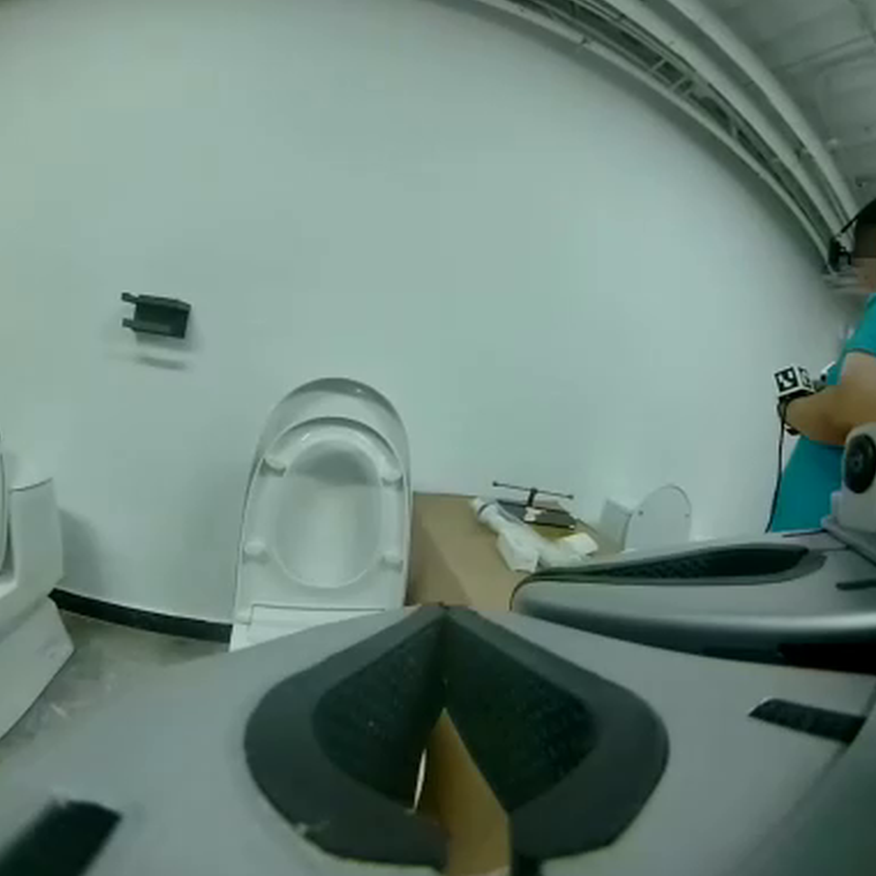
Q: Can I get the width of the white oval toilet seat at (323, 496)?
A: Approx. 34.6 cm
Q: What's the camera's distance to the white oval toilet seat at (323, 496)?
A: Approx. 77.7 cm
